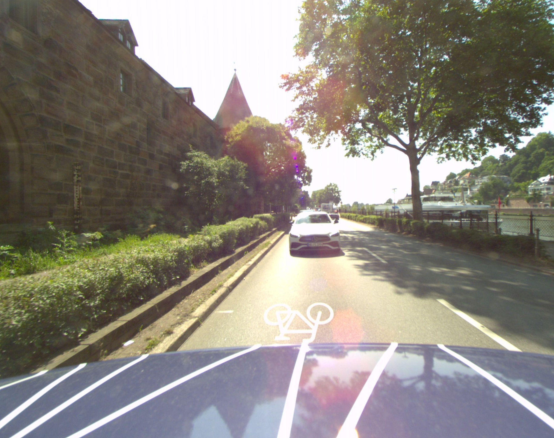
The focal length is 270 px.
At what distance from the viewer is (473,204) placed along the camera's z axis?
34.6 meters

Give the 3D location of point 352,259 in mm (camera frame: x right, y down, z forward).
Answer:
(2510, 1307, 8424)

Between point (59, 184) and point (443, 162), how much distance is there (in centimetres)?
2832

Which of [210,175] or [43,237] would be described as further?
[210,175]

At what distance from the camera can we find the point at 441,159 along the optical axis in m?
24.7

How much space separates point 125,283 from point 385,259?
714 centimetres

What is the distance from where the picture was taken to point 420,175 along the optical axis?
18428 mm

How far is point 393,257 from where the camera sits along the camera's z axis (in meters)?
8.76

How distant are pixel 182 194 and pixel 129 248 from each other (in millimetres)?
8533

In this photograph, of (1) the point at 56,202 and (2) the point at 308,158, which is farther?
(2) the point at 308,158

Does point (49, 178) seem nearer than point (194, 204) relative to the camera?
Yes

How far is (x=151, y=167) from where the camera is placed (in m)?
15.6

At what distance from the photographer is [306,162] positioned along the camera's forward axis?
2618cm

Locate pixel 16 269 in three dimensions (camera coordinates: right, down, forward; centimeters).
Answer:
(-538, 104, 623)

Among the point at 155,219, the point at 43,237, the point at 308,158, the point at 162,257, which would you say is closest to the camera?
the point at 162,257

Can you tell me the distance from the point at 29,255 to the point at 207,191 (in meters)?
9.21

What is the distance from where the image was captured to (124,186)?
13294 mm

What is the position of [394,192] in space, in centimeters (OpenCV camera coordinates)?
(1354, -302, 2869)

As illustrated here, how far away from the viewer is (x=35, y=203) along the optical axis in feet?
30.3

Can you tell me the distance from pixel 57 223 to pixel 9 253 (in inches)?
99.4

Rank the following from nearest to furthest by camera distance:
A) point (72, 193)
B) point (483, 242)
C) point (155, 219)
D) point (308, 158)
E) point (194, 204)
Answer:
point (483, 242) → point (72, 193) → point (155, 219) → point (194, 204) → point (308, 158)

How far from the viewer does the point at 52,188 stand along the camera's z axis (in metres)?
9.79

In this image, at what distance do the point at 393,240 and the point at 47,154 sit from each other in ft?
48.2
